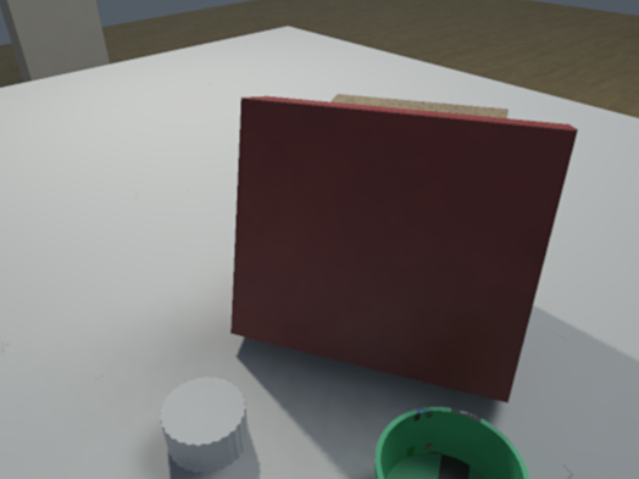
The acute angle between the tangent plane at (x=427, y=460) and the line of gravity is 89°.
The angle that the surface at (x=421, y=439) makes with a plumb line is 8°.
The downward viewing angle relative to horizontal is 33°.
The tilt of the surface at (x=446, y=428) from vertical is 4°.
